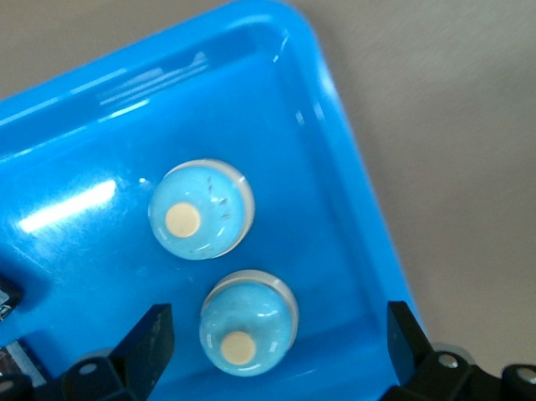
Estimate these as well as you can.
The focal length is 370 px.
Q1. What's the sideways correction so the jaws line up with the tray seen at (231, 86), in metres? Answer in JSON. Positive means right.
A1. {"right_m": -0.036}

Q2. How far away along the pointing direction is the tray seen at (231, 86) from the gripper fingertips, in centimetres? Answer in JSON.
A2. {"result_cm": 9.0}

